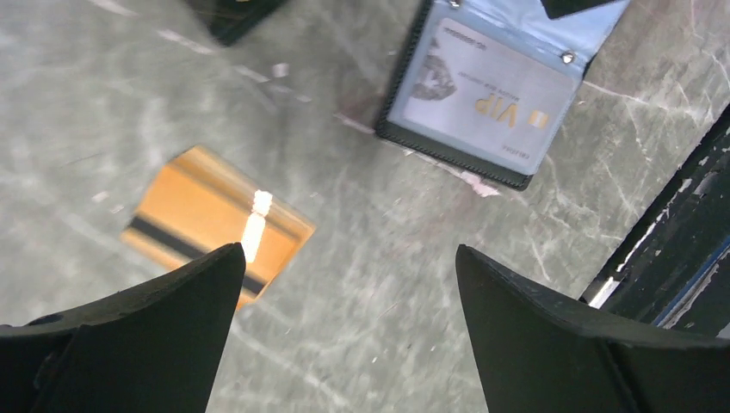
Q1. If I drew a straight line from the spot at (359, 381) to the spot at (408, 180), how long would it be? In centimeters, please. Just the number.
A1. 16.2

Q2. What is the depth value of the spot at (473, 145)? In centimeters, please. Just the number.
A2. 21.3

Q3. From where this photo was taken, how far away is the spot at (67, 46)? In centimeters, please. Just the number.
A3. 18.6

